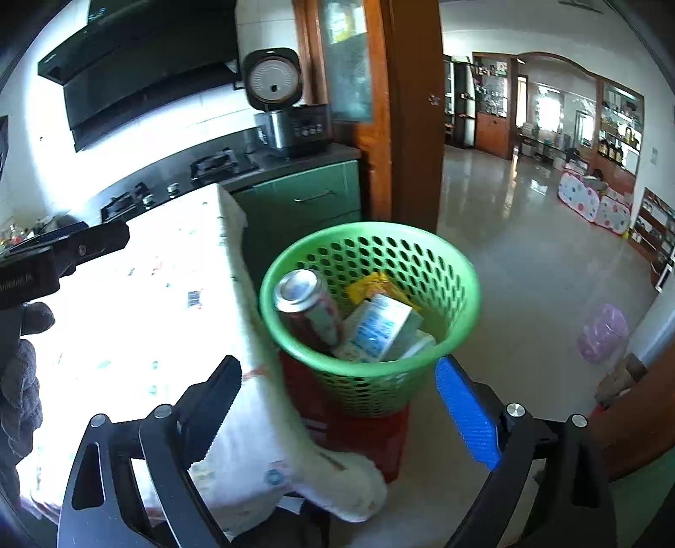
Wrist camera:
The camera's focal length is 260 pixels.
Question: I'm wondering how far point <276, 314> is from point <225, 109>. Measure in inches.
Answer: Approximately 47.5 in.

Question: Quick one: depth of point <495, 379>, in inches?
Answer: Approximately 36.7 in.

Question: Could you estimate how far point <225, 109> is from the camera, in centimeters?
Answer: Approximately 95.6 cm.

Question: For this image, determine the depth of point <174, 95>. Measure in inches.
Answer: Approximately 29.5 in.

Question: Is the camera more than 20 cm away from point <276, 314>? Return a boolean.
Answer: True

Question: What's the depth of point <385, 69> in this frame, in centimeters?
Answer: Approximately 58.6 cm.

